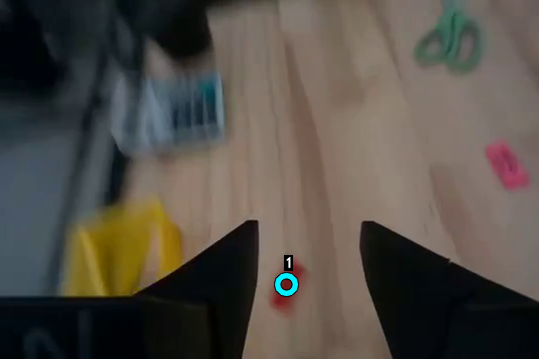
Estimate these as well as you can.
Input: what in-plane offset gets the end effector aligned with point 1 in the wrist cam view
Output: left: 1.0 cm, down: 15.8 cm
